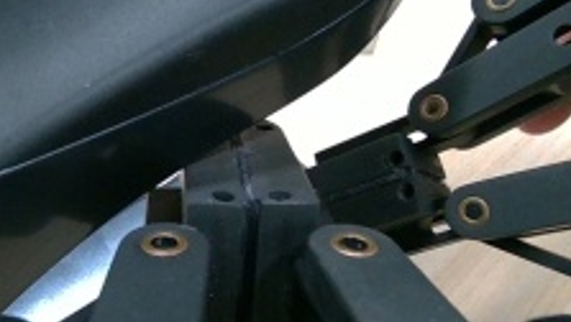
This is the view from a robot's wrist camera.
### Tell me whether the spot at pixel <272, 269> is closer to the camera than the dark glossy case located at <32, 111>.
nope

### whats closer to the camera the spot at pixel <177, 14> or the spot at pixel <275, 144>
the spot at pixel <177, 14>

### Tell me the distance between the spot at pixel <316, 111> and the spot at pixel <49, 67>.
14.5 cm

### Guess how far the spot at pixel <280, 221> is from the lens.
7.9 cm

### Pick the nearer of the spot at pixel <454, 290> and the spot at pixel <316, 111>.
the spot at pixel <454, 290>

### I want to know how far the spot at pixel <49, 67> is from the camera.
6.0 cm

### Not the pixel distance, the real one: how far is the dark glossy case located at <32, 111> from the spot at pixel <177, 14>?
2.2 cm

